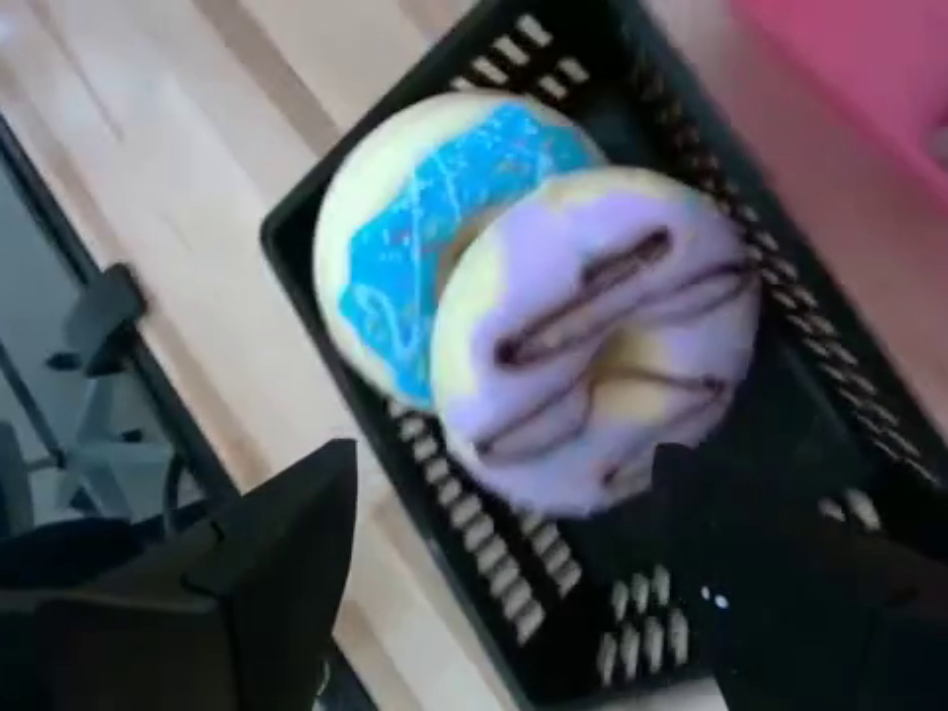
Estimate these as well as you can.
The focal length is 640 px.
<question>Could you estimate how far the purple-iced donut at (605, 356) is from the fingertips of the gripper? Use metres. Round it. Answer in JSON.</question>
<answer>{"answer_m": 0.04}</answer>
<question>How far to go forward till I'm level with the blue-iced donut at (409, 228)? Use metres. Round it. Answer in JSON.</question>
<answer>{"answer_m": 0.05}</answer>
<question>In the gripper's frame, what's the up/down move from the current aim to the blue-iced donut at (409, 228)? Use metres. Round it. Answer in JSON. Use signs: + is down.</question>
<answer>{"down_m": -0.03}</answer>
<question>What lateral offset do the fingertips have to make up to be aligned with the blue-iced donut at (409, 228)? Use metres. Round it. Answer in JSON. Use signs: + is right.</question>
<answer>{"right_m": -0.02}</answer>
